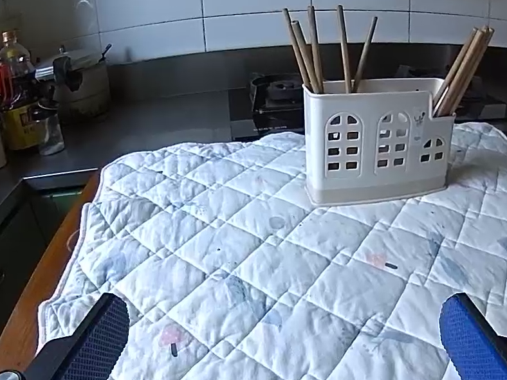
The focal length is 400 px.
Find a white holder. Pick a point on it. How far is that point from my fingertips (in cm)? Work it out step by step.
Where the fingertips would meet: pixel (283, 289), depth ≈ 13.1 cm
White holder: pixel (377, 143), depth ≈ 46.2 cm
Forward = object depth - fingertip depth = 46.2 - 13.1 = 33.1 cm
Right of the fingertips ≈ 11.1 cm
Down from the fingertips ≈ -8.6 cm
Total distance = √(forward² + right² + down²) = √(33.1² + 11.1² + (-8.6)²) = 36.0 cm
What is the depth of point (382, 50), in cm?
118.7
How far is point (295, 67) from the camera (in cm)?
117.5
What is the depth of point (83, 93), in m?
0.93
